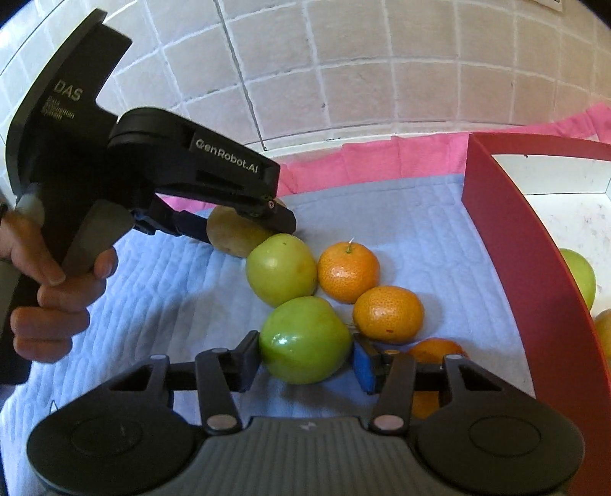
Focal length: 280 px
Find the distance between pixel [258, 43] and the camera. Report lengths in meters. 0.210
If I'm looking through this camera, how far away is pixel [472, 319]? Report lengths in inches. 6.2
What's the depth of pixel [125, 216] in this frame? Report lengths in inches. 4.9
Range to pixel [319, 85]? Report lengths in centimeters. 24.7
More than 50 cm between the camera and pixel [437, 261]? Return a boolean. False
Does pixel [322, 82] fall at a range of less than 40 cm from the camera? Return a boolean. True
